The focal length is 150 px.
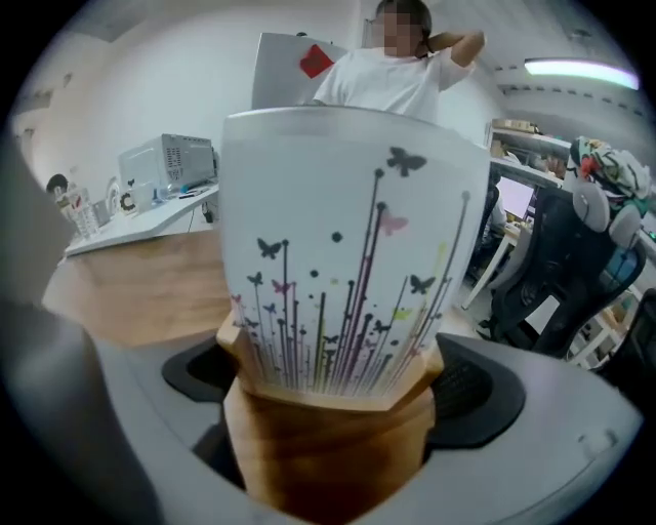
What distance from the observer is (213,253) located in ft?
0.673

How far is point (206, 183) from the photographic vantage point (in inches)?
27.20

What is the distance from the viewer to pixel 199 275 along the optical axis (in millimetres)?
162

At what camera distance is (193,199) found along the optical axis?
38.1cm

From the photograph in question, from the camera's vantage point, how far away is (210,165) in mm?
668

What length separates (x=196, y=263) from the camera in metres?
0.182
